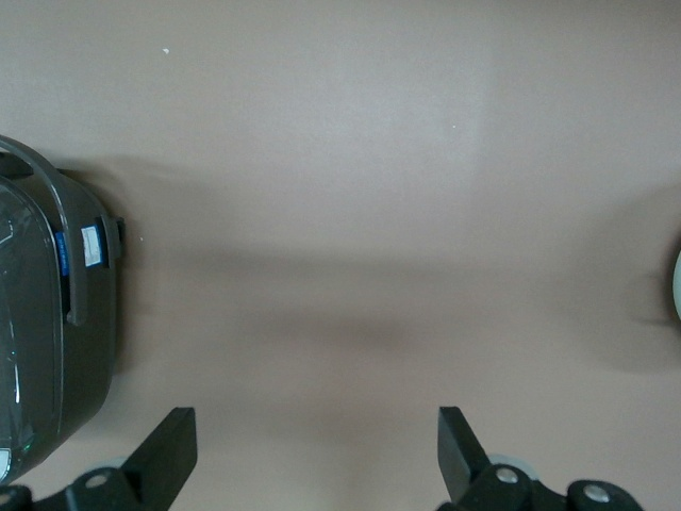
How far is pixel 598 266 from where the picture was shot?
54.3cm

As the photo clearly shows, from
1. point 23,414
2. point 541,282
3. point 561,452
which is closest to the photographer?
point 23,414

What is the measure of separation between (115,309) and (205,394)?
0.579 ft

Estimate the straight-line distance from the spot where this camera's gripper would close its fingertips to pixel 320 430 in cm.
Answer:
47.7

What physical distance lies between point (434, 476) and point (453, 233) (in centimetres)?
36.1

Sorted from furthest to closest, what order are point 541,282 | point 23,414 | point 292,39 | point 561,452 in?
point 561,452 > point 541,282 > point 292,39 > point 23,414

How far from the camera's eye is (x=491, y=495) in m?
0.098

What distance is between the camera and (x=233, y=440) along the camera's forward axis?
611 mm

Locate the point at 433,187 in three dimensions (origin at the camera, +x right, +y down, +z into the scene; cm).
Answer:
(11.6, -9.4, 53.5)

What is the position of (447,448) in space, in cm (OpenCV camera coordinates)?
(3.7, 6.8, 14.8)

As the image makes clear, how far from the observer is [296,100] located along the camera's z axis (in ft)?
1.714

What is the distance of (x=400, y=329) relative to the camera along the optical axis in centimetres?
57.0

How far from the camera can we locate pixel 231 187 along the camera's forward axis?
0.545 metres

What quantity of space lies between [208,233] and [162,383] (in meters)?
0.235

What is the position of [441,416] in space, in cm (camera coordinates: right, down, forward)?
(4.5, 7.2, 18.8)

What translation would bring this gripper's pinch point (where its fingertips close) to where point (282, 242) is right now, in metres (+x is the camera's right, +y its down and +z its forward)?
(-0.072, -0.086, 0.391)

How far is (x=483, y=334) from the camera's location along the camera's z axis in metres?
0.566

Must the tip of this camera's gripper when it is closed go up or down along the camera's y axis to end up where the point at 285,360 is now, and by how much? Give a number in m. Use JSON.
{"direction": "down", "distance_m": 0.080}

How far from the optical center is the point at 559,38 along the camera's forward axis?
498 mm

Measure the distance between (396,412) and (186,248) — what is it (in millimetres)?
374

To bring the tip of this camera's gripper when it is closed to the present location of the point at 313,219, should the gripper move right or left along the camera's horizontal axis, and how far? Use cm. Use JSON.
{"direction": "left", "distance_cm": 3.0}

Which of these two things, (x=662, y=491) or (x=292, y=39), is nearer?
(x=292, y=39)

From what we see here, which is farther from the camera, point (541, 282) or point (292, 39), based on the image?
point (541, 282)

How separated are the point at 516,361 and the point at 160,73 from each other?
0.610m

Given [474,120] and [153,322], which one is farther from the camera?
[153,322]

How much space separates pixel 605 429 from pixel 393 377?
31.4cm

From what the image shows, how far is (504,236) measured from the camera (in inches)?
21.34
